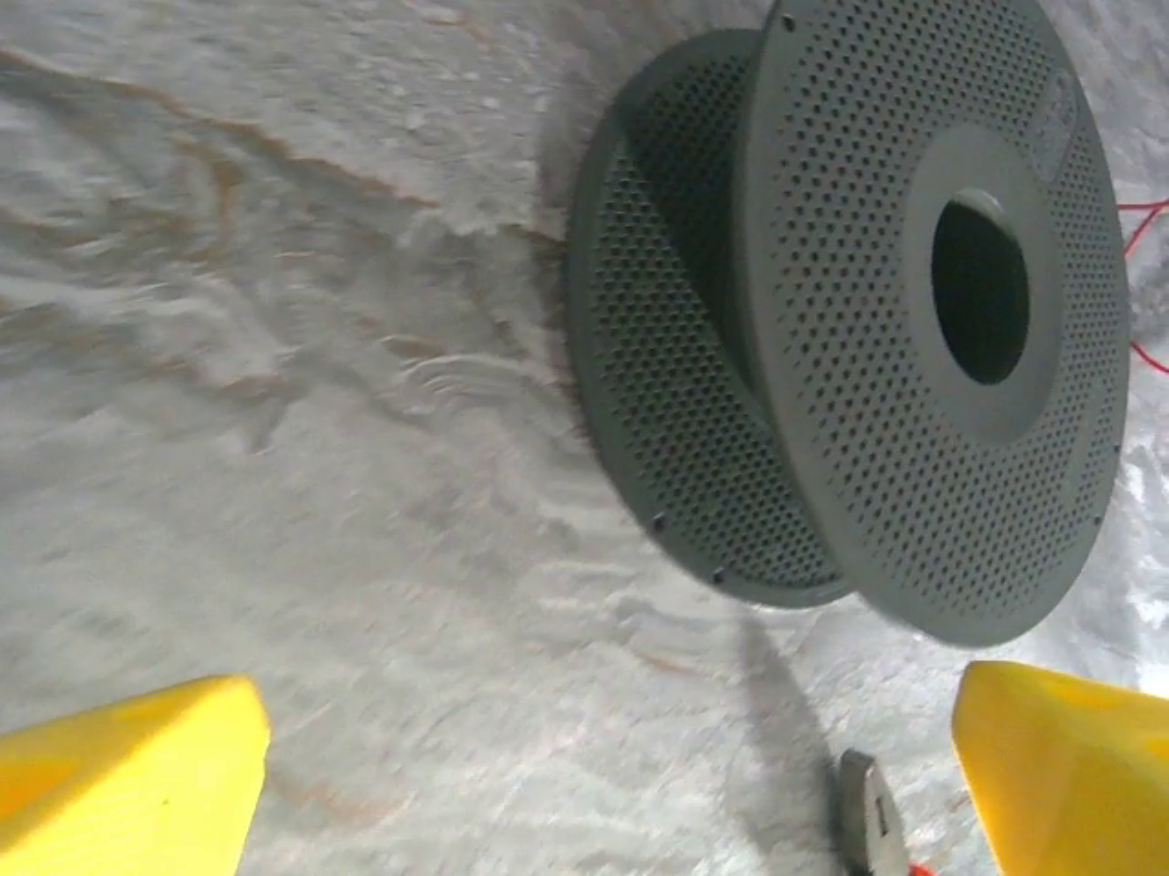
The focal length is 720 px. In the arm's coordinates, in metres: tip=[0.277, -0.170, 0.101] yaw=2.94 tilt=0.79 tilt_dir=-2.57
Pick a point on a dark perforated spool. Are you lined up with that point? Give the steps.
Dark perforated spool: at (859, 365)
Where the gripper would land if it went straight down: (379, 613)
Error right in the image: about 0.087 m
Error up in the image: about 0.055 m
Image right, in the arm's axes = (cos(yaw), sin(yaw)) = (cos(2.94), sin(2.94)) = (-0.980, 0.200)
Image up, in the arm's axes = (-sin(yaw), cos(yaw)) = (-0.200, -0.980)
Move = error right * image right + error up * image up = 0.087 * (-0.980, 0.200) + 0.055 * (-0.200, -0.980) = (-0.096, -0.036) m
Goal = tip + move = (0.277, -0.170) + (-0.096, -0.036) = (0.181, -0.206) m
Length of the move = sqrt((-0.096)^2 + (-0.036)^2) = 0.103 m
Lined up (within 0.02 m)? 0.103 >= 0.02, so no
